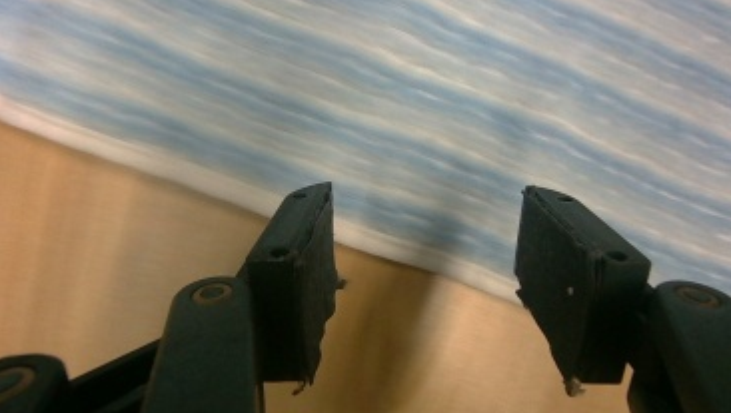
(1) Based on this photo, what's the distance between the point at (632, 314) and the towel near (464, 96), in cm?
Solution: 8.6 cm
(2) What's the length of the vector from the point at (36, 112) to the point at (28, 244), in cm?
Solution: 4.1 cm
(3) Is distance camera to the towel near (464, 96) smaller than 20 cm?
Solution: yep
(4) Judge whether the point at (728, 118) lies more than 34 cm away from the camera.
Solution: nope
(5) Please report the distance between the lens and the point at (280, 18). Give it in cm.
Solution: 13.6 cm
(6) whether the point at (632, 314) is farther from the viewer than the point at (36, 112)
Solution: nope
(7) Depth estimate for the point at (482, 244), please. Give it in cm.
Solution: 14.0 cm
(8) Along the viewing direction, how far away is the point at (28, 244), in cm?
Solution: 13.8 cm
